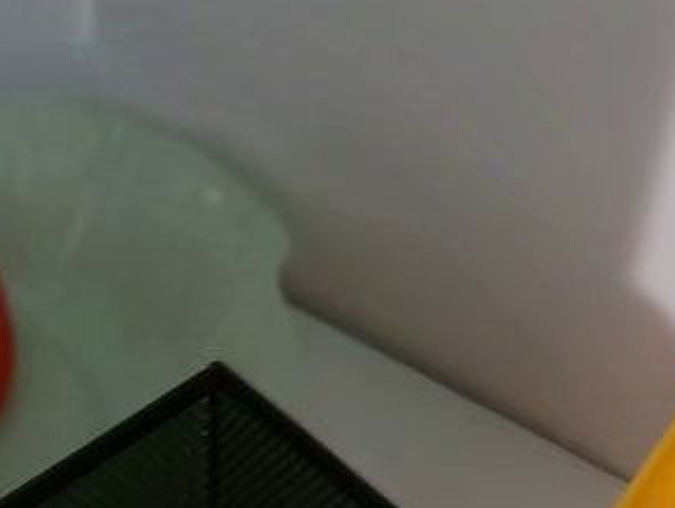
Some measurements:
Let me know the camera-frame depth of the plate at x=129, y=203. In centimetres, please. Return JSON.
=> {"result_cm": 49.3}
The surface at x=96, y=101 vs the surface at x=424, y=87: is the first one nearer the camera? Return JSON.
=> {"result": false}
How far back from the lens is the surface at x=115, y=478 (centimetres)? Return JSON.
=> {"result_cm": 32.4}
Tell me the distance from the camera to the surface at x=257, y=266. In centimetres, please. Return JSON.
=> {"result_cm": 45.7}
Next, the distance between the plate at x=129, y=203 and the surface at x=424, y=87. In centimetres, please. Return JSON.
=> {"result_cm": 12.1}
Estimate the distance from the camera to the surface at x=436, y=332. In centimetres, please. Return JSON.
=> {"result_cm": 48.9}
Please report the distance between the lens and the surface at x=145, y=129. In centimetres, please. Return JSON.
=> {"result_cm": 49.9}
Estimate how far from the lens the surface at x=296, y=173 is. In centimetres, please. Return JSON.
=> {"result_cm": 48.8}
